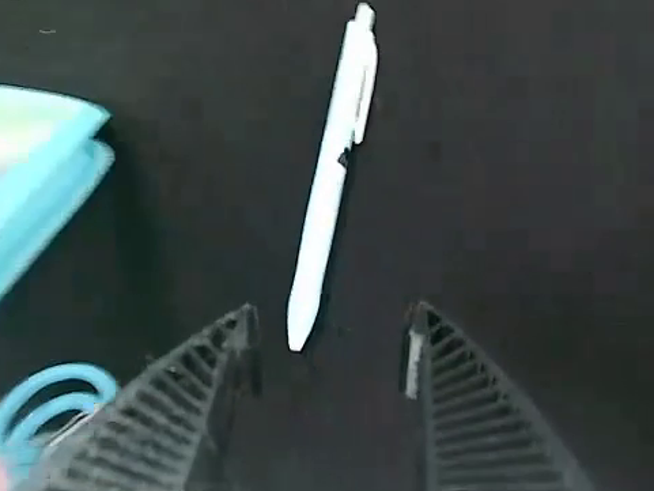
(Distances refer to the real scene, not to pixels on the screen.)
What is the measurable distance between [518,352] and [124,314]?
15.2cm

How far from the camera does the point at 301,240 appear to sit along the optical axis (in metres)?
0.24

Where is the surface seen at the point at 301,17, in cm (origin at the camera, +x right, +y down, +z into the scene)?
(-1.1, -9.9, 26.7)

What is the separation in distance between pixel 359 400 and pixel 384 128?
110mm

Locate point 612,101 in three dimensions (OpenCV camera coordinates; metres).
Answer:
(0.118, -0.059, 0.260)

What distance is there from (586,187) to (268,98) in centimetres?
13.4

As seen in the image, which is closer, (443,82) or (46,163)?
(46,163)

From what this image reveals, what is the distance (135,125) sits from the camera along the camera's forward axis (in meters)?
0.26

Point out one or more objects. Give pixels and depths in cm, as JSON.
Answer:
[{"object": "pen", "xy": [332, 176], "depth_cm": 24.7}]

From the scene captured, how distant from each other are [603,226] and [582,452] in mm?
86

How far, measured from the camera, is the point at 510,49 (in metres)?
0.27

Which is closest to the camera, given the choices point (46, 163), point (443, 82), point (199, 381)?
point (199, 381)

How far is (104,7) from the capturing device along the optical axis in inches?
10.51

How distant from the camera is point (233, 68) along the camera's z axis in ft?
0.86

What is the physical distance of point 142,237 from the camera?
245 mm

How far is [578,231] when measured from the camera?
24.8 centimetres

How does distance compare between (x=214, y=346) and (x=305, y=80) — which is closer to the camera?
(x=214, y=346)

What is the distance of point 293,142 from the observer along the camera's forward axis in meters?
0.26
